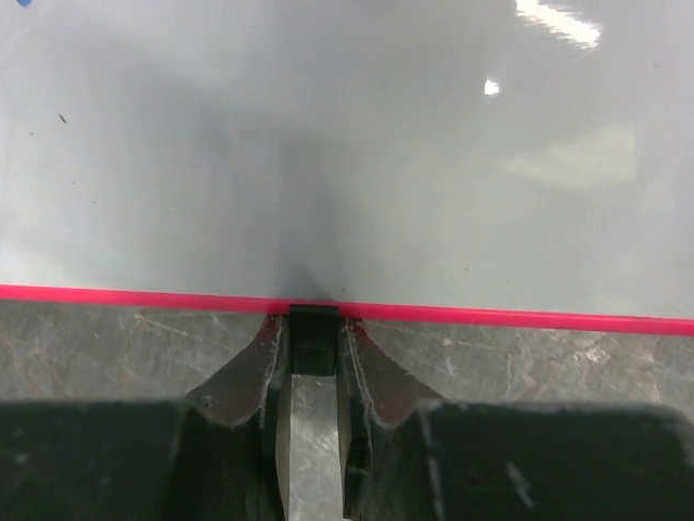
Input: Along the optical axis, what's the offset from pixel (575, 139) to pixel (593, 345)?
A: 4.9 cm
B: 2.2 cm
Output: A
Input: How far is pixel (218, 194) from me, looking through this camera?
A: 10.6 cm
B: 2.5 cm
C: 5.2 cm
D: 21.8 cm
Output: A
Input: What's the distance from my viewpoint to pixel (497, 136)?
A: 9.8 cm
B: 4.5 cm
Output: A
